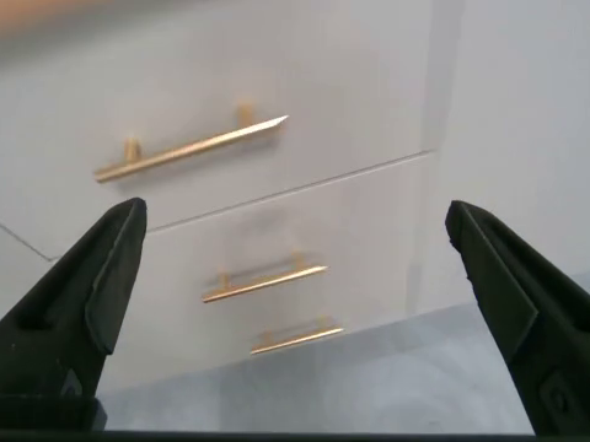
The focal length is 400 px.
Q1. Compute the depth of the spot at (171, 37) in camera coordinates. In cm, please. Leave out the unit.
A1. 25.0

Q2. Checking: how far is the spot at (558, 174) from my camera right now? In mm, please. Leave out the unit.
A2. 483

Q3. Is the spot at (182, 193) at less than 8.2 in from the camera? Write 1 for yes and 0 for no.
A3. 0

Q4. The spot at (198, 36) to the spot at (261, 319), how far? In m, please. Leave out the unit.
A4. 0.434

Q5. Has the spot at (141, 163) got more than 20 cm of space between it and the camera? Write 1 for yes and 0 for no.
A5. 1

